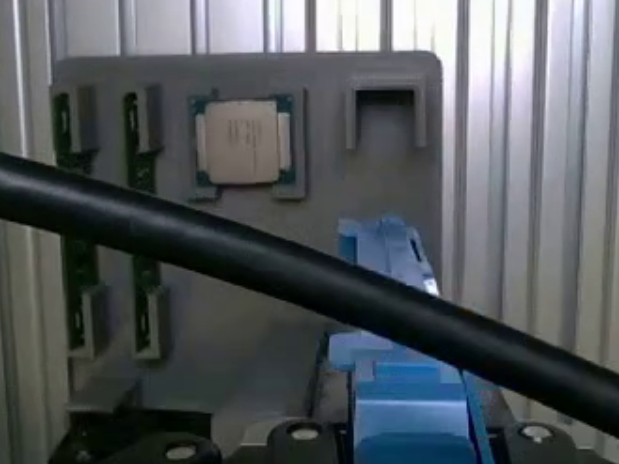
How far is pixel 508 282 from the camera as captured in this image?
0.399 m

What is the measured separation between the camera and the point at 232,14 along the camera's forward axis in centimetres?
38.9

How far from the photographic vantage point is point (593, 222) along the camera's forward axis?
0.387m

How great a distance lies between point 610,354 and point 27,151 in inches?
13.41

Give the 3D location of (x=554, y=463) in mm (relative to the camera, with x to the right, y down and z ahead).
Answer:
(35, 33, 106)

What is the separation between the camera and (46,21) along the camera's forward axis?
40.0cm

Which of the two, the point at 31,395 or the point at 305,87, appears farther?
the point at 31,395

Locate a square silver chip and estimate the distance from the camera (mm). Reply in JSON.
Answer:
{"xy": [247, 138], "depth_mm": 379}

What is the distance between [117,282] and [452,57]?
219 mm

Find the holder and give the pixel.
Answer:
(390, 243)

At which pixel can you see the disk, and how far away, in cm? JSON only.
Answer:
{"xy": [414, 414], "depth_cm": 11.2}

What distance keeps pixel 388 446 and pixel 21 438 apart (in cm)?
39.8

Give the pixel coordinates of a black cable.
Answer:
(29,200)

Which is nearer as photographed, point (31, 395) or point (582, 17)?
point (582, 17)

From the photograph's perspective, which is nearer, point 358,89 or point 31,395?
point 358,89

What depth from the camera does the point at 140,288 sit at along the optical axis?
1.315 ft

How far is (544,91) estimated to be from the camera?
378mm

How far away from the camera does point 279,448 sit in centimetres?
10.7

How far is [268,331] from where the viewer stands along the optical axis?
0.414 meters

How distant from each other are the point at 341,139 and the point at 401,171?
1.41 inches

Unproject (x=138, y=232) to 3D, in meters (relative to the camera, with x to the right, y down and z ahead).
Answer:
(-0.018, 0.000, 0.081)
